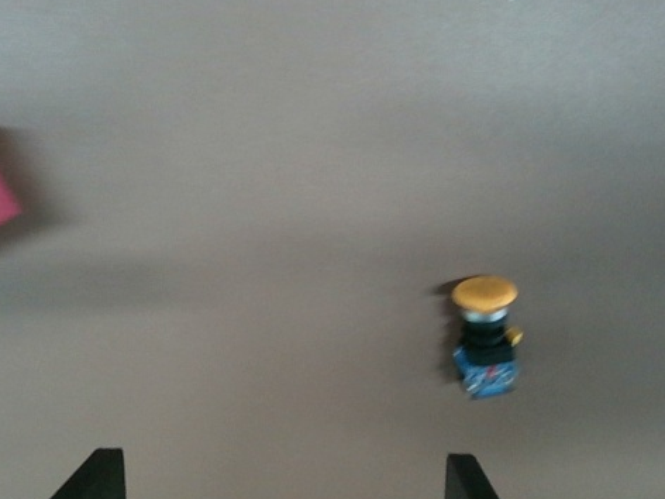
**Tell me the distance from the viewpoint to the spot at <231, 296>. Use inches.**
Roughly 14.3in.

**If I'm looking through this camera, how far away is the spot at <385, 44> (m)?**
Depth: 0.327m.

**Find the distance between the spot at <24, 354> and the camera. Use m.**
0.356m, roughly.

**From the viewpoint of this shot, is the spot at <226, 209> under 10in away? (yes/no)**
No.

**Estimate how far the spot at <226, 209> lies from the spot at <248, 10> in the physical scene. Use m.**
About 0.115m, straight-line.

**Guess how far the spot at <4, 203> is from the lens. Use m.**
Close to 0.310m.

